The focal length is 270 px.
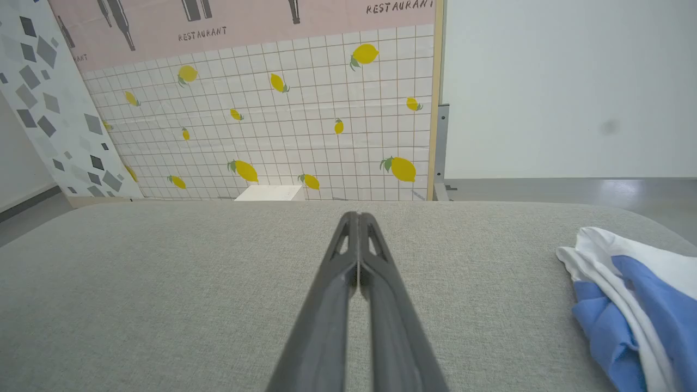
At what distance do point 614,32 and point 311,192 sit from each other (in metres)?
1.08

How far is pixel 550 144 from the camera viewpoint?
3.083 ft

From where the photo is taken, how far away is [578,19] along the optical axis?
0.75 metres

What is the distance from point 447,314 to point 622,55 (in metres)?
1.07

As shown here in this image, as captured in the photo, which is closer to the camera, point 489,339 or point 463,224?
point 489,339

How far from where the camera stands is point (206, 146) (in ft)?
3.32

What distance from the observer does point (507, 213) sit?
14.35 inches

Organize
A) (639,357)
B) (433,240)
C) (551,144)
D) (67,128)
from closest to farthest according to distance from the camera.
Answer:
(639,357), (433,240), (551,144), (67,128)

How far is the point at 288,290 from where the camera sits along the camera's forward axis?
269mm

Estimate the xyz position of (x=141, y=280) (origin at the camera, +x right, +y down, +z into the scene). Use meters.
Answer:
(-0.240, 0.098, 0.305)

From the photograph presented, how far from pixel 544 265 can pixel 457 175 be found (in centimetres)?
85.2

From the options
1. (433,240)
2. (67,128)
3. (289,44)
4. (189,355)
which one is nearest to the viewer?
(189,355)

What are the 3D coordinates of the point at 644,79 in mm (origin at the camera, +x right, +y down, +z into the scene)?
(927, -365, 790)

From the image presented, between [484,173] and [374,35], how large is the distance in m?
0.66

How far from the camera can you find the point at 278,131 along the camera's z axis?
0.92 meters

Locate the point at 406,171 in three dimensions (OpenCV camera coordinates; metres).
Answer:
(0.195, -0.080, 0.902)

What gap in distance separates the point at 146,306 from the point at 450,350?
0.29m

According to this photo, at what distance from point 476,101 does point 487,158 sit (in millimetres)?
221

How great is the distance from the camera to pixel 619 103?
836mm

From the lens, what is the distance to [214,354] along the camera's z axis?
21.5 cm

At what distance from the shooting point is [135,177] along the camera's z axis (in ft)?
3.84

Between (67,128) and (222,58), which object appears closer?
(222,58)
